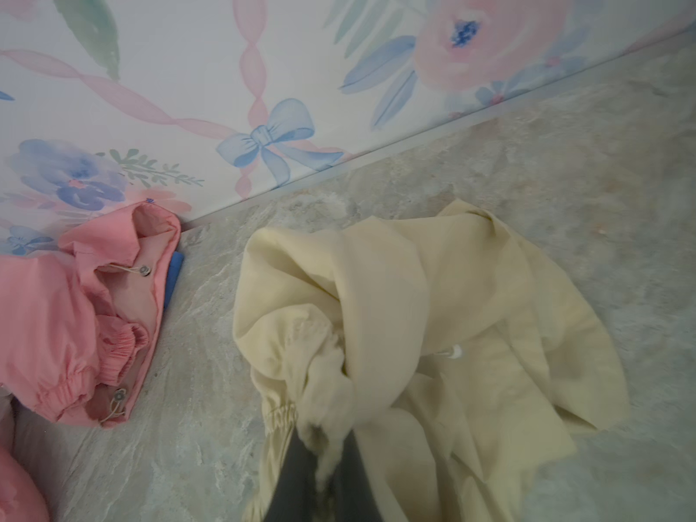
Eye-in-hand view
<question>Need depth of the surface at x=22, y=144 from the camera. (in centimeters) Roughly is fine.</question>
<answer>About 34 cm from the camera.</answer>
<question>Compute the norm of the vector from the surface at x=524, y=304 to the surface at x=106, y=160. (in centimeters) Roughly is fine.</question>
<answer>52 cm</answer>
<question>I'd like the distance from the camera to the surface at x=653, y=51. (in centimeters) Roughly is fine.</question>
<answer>The depth is 33 cm.</answer>
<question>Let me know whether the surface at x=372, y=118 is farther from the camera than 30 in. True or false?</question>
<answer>false</answer>
